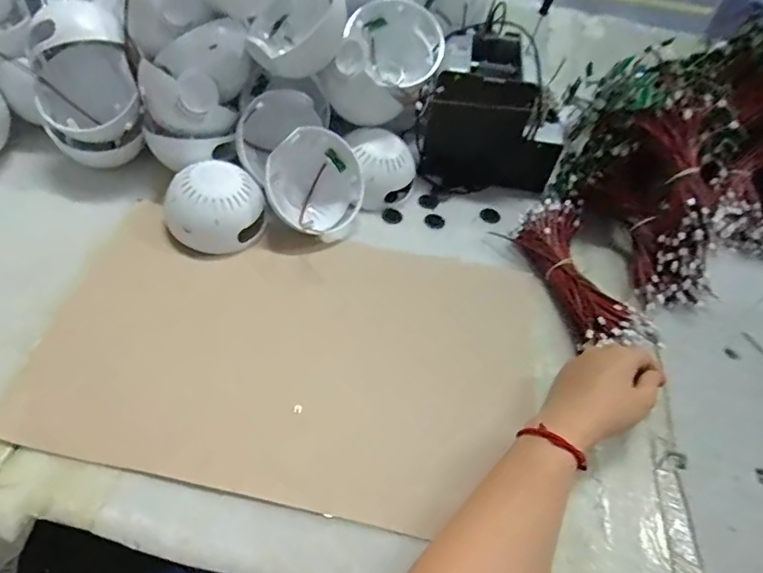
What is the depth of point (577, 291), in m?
0.53
